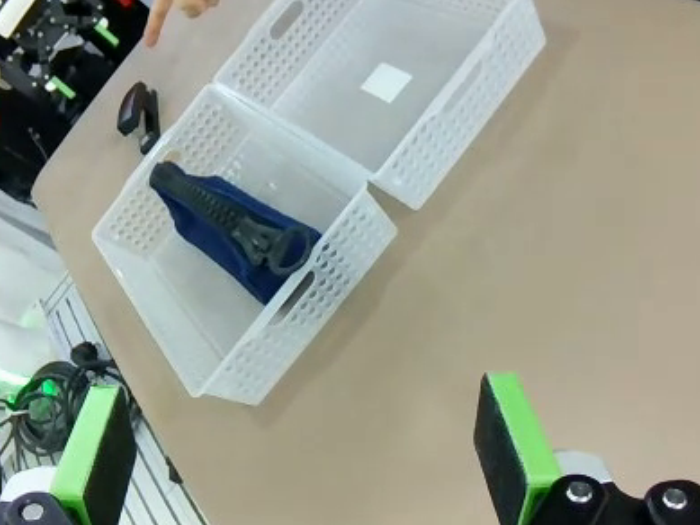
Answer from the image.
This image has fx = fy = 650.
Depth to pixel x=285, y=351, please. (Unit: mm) ~526 millimetres
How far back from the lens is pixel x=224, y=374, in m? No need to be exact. ~0.49 metres
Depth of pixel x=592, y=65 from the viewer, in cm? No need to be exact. ~50 centimetres
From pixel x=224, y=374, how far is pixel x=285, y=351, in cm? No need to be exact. ~6 centimetres
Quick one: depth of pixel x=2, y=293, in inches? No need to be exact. ~78 inches
